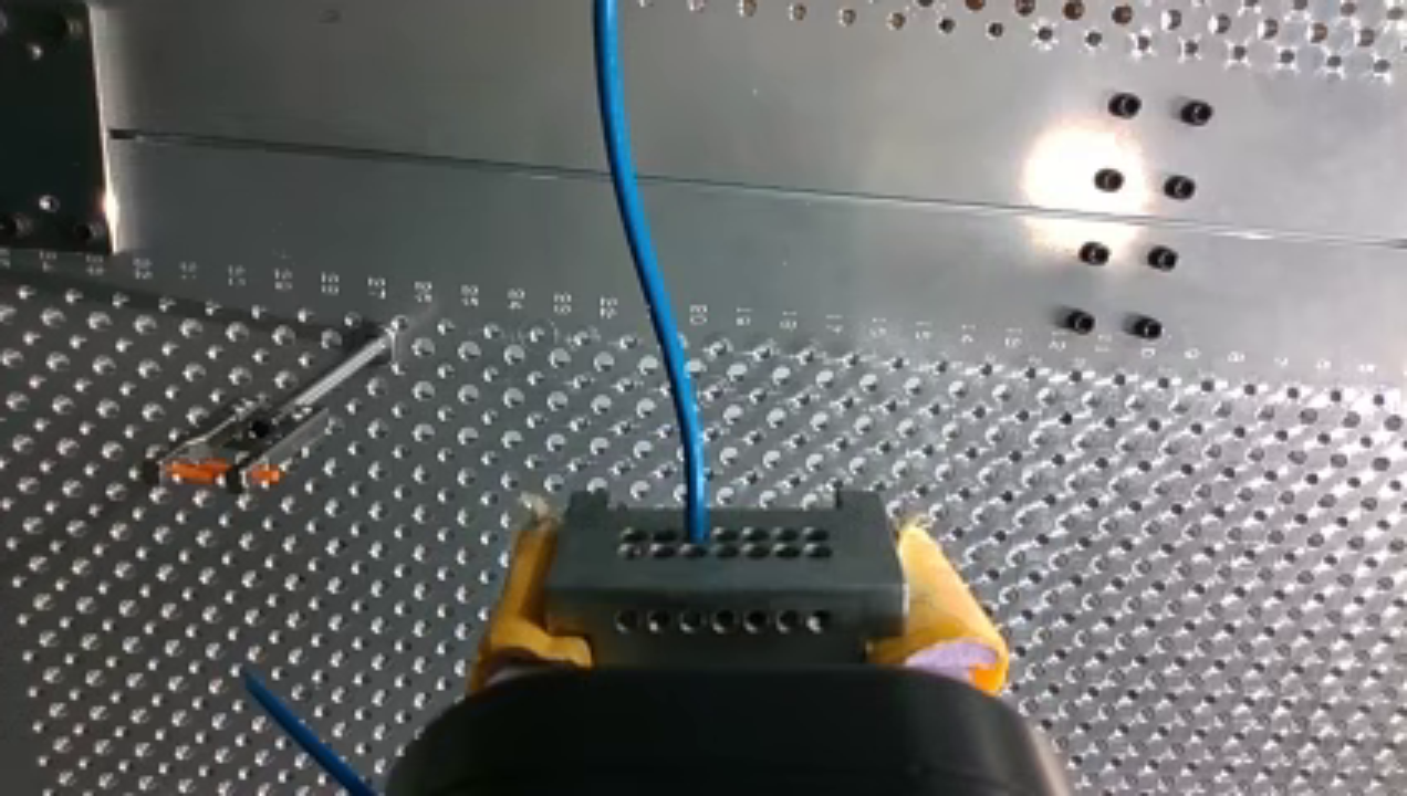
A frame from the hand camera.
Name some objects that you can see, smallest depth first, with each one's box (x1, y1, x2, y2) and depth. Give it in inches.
1. metal toggle clamp: [139, 325, 395, 494]; 12.5 in
2. black metal plate: [0, 3, 113, 252]; 16.1 in
3. black screw: [1178, 100, 1215, 126]; 16.2 in
4. black screw: [0, 212, 33, 242]; 16.5 in

